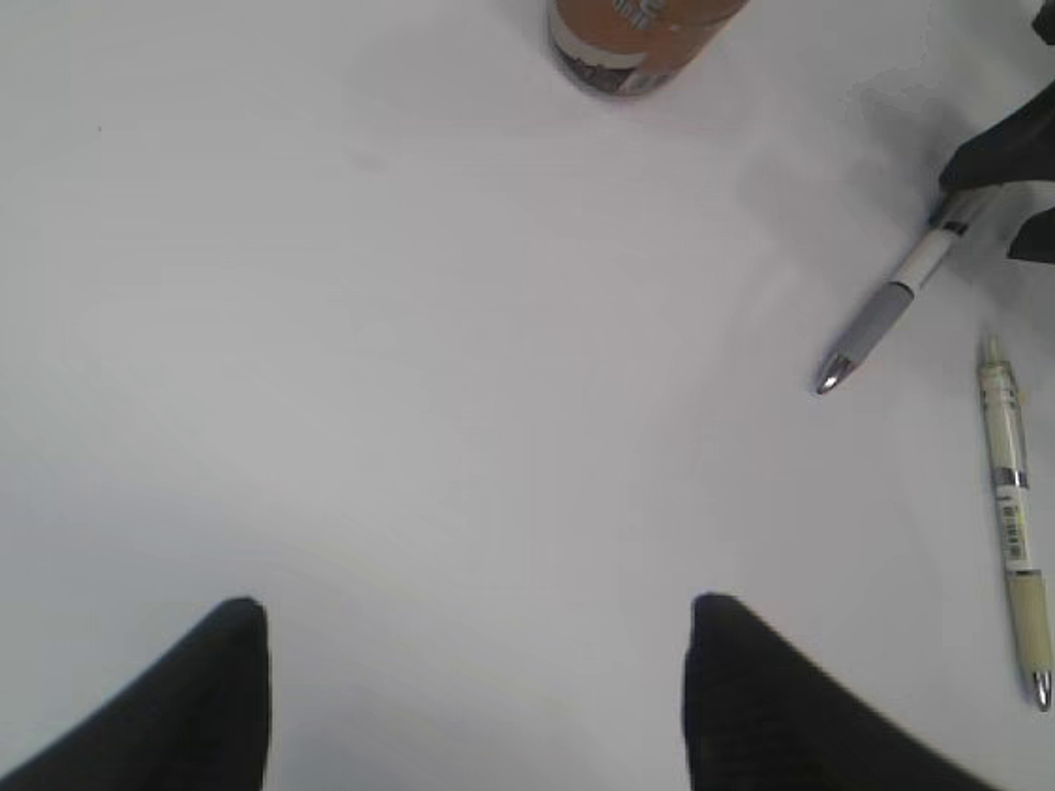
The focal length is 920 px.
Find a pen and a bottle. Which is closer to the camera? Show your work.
Pen: at (997, 384), depth ≈ 36.1 cm
Bottle: at (622, 47), depth ≈ 30.8 cm
Depths: 30.8 < 36.1
Closer to the camera: bottle
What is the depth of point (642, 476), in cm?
33.1
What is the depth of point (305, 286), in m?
0.311
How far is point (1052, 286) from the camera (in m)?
0.376
